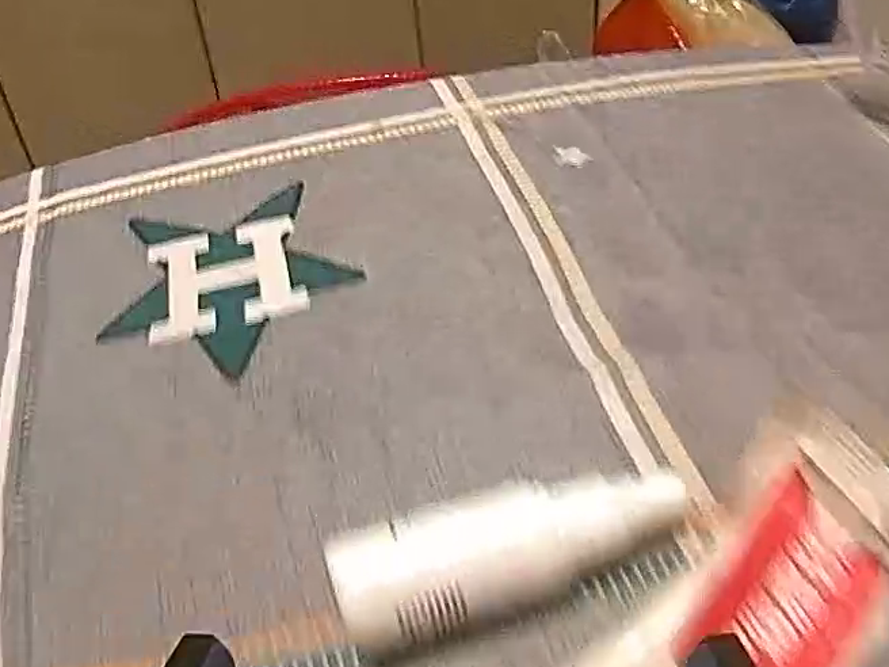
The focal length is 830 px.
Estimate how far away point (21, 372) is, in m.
0.284
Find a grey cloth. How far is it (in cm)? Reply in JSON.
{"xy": [334, 370], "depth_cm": 27.9}
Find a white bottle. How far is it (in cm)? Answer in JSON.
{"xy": [496, 567], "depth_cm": 20.4}
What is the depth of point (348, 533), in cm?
23.9
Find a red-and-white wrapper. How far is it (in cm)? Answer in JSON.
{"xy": [754, 614], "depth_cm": 18.5}
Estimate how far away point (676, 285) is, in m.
0.299
